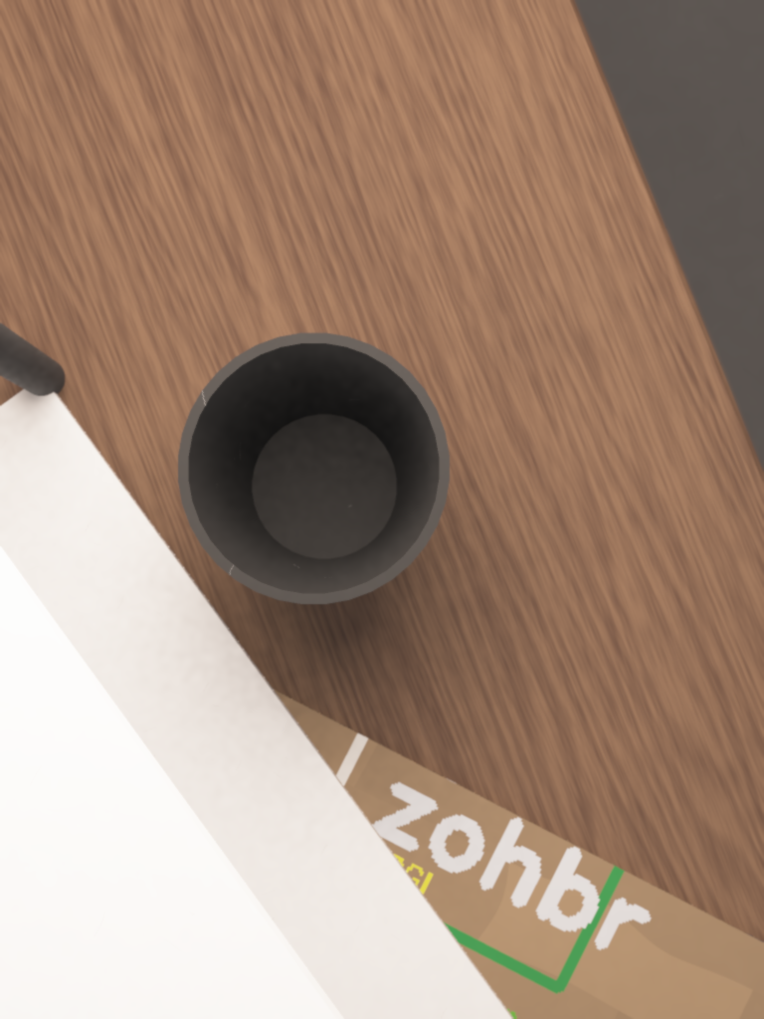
<question>The cup @ (313,468): less than 20 in from camera? (yes/no)</question>
<answer>no</answer>
<question>Could you work out the distance between the point at (95,768) and the cup @ (313,468)?</question>
<answer>12.4 in</answer>
<question>Please report the distance between the lens and the point at (684,487).</question>
<answer>24.9 in</answer>
<question>Distance between the point at (121,532) and the point at (747,138) please</question>
<answer>39.0 in</answer>
<question>Depth to the point at (121,532), please.</question>
<answer>24.5 in</answer>
<question>How far is the point at (319,589) from me, looking through this camera?</question>
<answer>21.4 in</answer>
